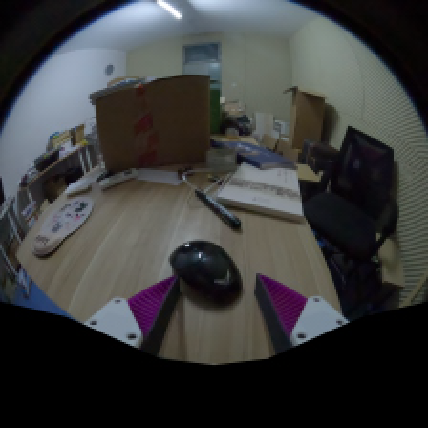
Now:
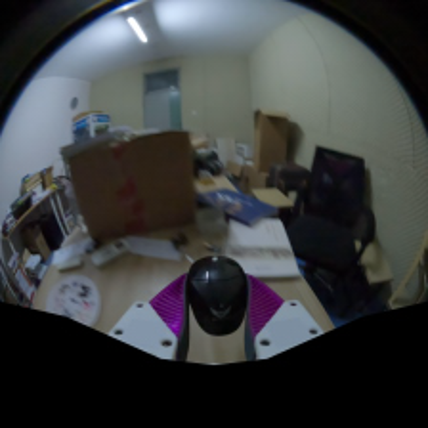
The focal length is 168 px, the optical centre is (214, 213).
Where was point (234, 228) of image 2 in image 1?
[243, 167]
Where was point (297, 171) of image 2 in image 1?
[328, 150]
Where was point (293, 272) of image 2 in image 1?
[296, 212]
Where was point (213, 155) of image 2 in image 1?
[243, 117]
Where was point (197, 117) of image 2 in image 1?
[237, 89]
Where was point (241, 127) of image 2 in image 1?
[281, 104]
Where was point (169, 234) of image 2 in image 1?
[177, 167]
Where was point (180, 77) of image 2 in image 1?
[221, 51]
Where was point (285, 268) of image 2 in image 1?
[288, 207]
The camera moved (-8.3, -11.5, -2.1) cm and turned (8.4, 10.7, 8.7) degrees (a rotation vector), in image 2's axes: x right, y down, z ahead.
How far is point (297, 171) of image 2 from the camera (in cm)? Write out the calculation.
Same point in image 1: (328, 150)
Lens distortion: too large to triangulate
Estimated depth ~ 162.1 cm
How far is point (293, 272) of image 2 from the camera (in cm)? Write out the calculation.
Same point in image 1: (296, 212)
Lens distortion: too large to triangulate
Estimated depth ~ 34.4 cm
